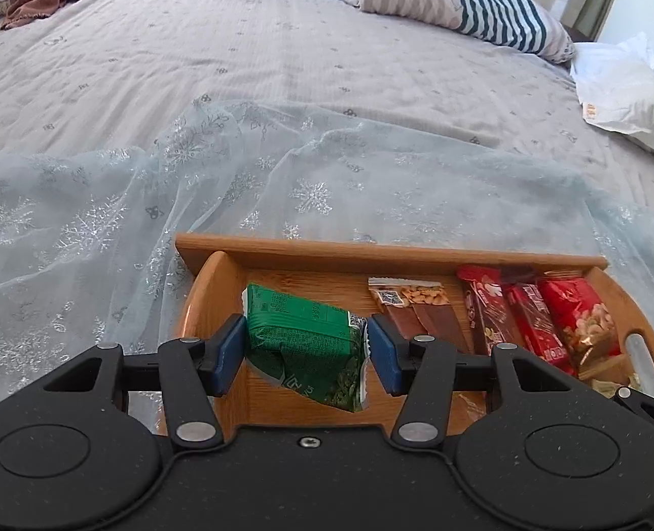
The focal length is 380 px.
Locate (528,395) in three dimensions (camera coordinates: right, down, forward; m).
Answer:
(0.042, 0.028, 0.068)

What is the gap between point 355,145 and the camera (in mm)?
339

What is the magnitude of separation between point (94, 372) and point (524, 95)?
835 millimetres

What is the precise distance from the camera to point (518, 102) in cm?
60.6

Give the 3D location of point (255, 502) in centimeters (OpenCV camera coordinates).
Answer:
(-1.0, 3.5, 4.7)

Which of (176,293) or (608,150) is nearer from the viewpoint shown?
(176,293)

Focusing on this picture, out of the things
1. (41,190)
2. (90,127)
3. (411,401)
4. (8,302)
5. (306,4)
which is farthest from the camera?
(306,4)

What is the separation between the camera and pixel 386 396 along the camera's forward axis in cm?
18.9

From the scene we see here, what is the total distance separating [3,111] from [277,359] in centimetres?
41.6

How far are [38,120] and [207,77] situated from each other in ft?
0.656

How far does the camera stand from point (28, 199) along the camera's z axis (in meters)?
0.209

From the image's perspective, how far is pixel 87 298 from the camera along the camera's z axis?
0.599ft

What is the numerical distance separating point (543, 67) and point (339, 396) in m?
1.205

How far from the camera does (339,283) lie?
0.233 m

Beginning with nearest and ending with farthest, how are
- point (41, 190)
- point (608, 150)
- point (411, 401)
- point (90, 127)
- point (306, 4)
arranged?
point (411, 401)
point (41, 190)
point (90, 127)
point (608, 150)
point (306, 4)

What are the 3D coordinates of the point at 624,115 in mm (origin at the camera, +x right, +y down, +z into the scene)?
(732, -340, 654)

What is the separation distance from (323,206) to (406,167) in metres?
0.109

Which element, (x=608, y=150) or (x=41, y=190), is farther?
(x=608, y=150)

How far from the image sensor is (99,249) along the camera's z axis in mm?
198

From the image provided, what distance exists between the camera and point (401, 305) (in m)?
0.222

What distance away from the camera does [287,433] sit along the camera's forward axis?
2.47 inches

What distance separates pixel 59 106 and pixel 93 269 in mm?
243

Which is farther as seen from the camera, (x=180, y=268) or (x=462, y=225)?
(x=462, y=225)
